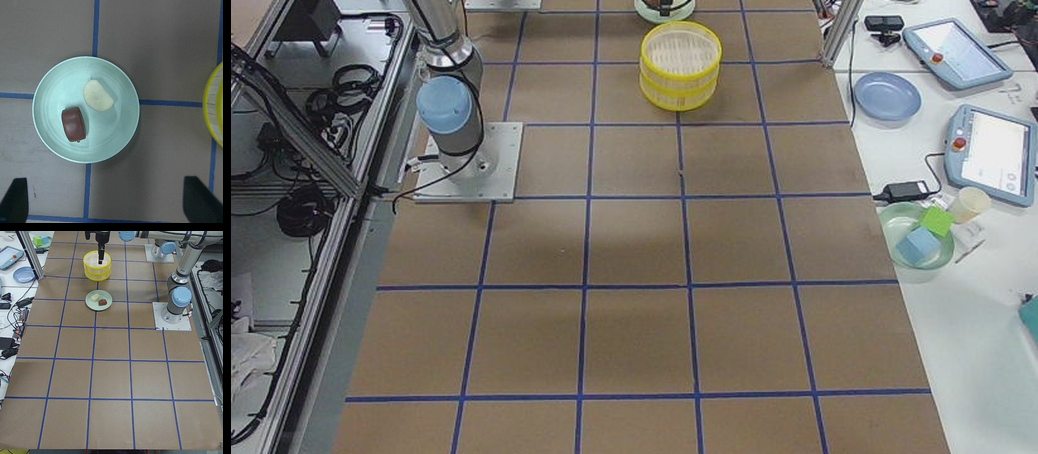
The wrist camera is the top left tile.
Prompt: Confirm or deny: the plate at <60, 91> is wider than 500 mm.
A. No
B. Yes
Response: A

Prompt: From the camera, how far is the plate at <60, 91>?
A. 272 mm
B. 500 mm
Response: B

